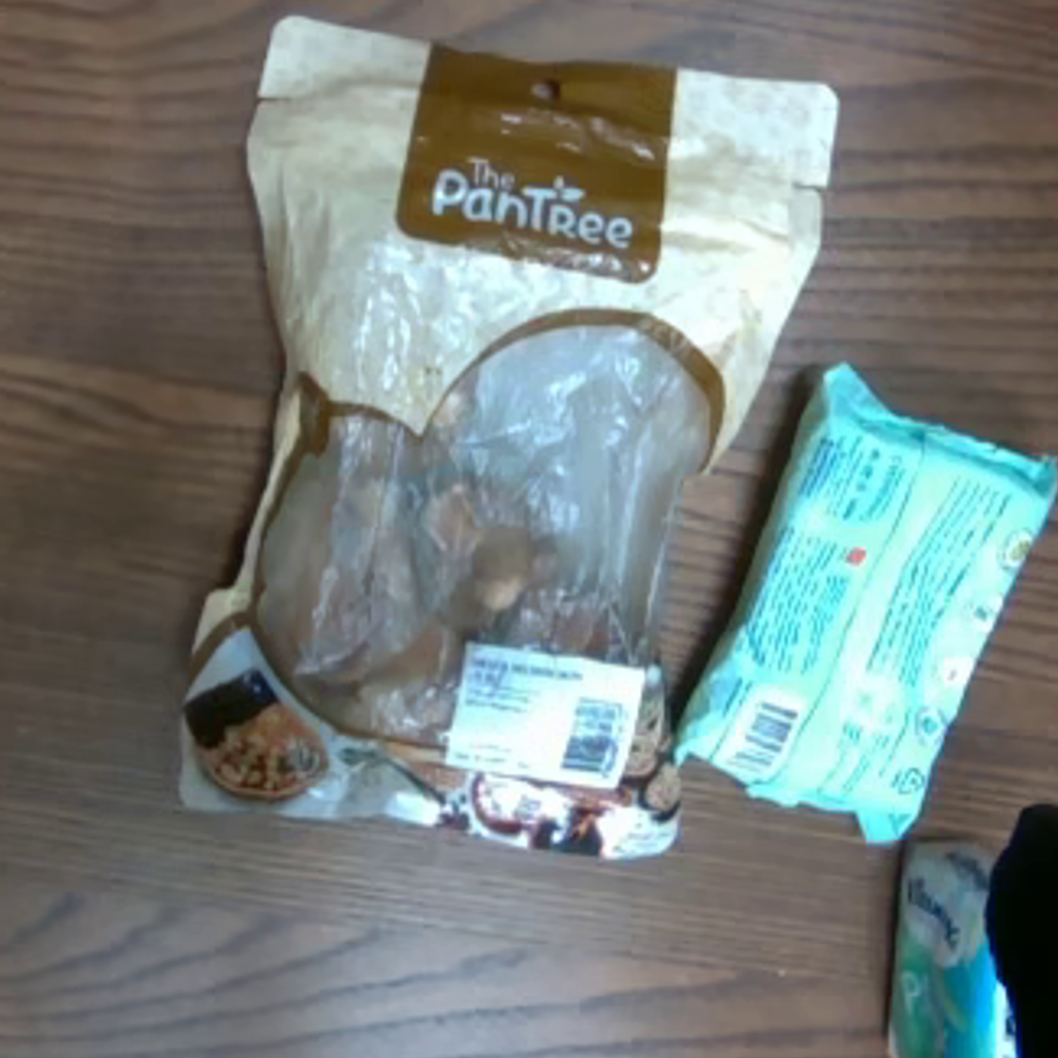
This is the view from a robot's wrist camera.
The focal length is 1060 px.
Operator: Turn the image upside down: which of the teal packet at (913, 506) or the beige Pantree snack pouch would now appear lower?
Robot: the beige Pantree snack pouch
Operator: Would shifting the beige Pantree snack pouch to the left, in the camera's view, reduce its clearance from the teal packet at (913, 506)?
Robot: no
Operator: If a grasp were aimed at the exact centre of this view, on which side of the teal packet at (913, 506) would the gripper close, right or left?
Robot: left
